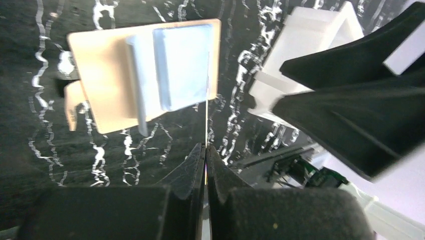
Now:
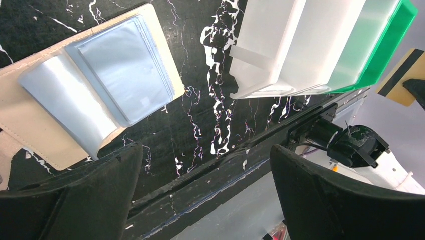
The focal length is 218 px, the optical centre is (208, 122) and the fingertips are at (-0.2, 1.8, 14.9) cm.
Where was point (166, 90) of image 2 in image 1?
[206, 90]
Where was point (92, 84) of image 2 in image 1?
[159, 66]
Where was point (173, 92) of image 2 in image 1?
[209, 93]
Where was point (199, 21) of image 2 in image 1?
[242, 44]
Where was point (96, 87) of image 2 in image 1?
[161, 69]
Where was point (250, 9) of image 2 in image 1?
[277, 48]
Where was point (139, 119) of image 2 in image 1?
[179, 107]
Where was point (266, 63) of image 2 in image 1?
[286, 87]
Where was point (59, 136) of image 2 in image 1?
[115, 101]
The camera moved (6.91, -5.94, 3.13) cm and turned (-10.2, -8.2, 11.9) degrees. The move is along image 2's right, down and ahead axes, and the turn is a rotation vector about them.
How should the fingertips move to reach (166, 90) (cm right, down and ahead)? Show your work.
Same point in image 1: (206, 90)
Lens distortion: small
Without the rotation = (206, 90) rotated by (10.2, 8.2, -11.9) degrees = (227, 47)
Disparity in x = 227 - 166 = 61 px
Pixels from centre = 227 - 208 = 19 px
Depth = (focal length * move right - pixels from centre * move ahead) / disparity = (218 * 6.91 - 19 * 3.13) / 61 = (1506.38 - 59.47) / 61 = 1446.91 / 61 = 23.7 cm
Right of the camera = (x - centre x) * depth / focal length = (166 - 208) * 23.7 / 218 = -4.6 cm
Down from the camera = (y - centre y) * depth / focal length = (90 - 122) * 23.7 / 218 = -3.5 cm
Offset = (right, down, depth) - fingertips = (-4.6, -3.5, 23.7) - (-0.2, 1.8, 14.9) = (-4.4, -5.3, 8.8) cm
Between the fingers? no
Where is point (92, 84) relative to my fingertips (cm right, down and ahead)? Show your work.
Same point in image 1: (159, 66)
Lens distortion: small
Without the rotation = (159, 66) rotated by (10.2, 8.2, -11.9) degrees = (174, 33)
Disparity in x = 174 - 92 = 82 px
Pixels from centre = 174 - 208 = -34 px
Depth = (focal length * move right - pixels from centre * move ahead) / disparity = (218 * 6.91 - (-34) * 3.13) / 82 = (1506.38 - (-106.42)) / 82 = 1612.8 / 82 = 19.7 cm
Right of the camera = (x - centre x) * depth / focal length = (92 - 208) * 19.7 / 218 = -10.5 cm
Down from the camera = (y - centre y) * depth / focal length = (84 - 122) * 19.7 / 218 = -3.4 cm
Offset = (right, down, depth) - fingertips = (-10.5, -3.4, 19.7) - (-0.2, 1.8, 14.9) = (-10.3, -5.2, 4.8) cm
Between the fingers? no
